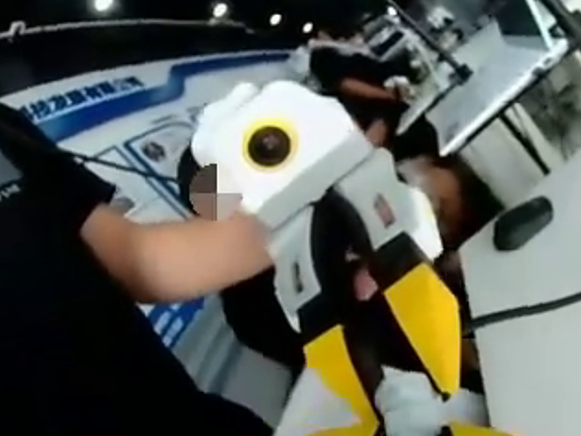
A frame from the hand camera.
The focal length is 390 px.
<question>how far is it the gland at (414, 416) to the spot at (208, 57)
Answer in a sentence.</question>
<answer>Measured in 3D, the distance from the gland at (414, 416) to the spot at (208, 57) is 351.6 centimeters.</answer>
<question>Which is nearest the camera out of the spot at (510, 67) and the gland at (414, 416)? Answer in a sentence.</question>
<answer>Of the spot at (510, 67) and the gland at (414, 416), nearest the camera position is the gland at (414, 416).</answer>
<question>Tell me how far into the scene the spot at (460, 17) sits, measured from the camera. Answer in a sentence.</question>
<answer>The distance between the lens and the spot at (460, 17) is 419.6 centimeters.</answer>
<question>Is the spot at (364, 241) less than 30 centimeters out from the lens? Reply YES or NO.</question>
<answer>YES</answer>
